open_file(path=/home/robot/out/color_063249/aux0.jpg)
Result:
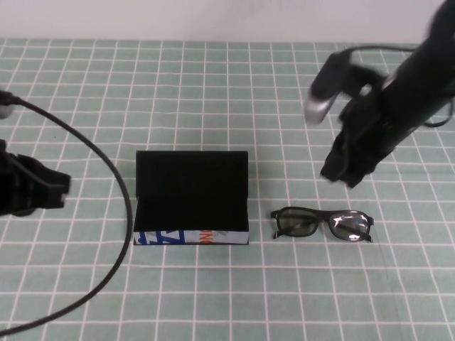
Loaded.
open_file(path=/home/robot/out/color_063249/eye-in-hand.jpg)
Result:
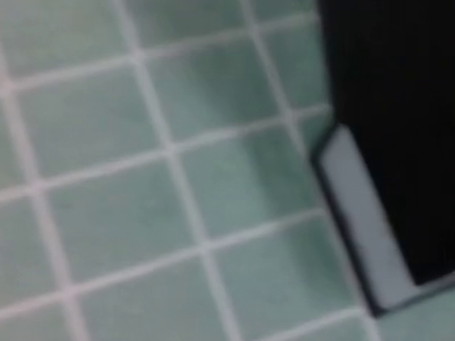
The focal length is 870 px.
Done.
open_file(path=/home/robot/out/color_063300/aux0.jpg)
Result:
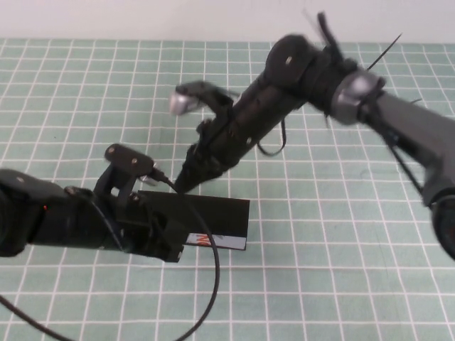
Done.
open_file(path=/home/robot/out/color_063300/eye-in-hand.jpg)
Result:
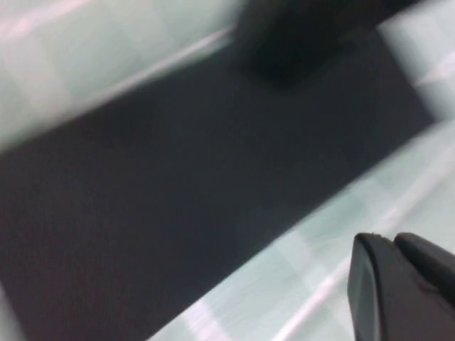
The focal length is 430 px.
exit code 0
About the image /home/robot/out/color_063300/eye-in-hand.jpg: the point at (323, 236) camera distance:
19.8 cm.
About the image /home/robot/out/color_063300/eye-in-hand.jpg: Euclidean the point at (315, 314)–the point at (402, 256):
9.9 cm.
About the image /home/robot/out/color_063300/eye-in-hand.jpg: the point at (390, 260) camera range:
9.4 cm.
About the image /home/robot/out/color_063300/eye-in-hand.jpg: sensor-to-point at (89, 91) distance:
18.3 cm.
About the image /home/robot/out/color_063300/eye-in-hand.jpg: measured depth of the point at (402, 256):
9.6 cm.
